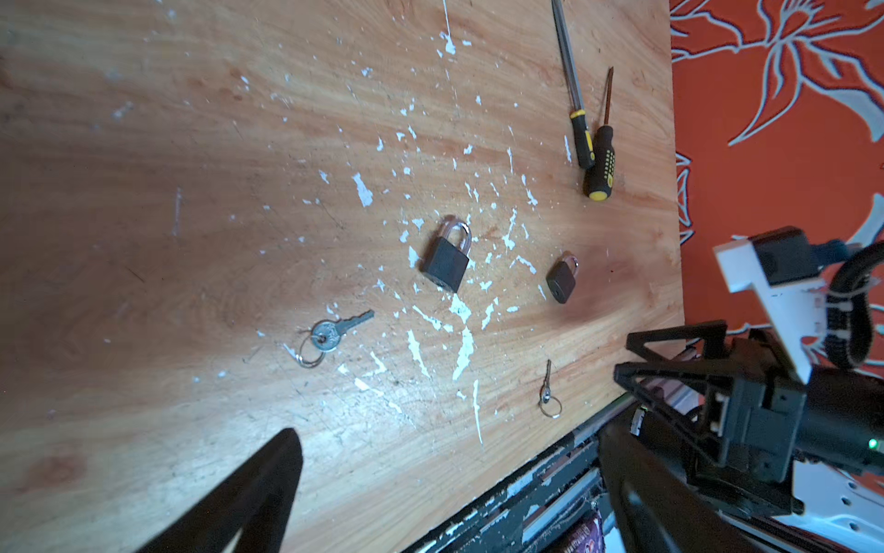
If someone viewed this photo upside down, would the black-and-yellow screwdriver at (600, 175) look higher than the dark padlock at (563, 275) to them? No
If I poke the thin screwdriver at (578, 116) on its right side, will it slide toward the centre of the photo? Yes
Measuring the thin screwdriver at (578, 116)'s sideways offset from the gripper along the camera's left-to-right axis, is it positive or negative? Positive
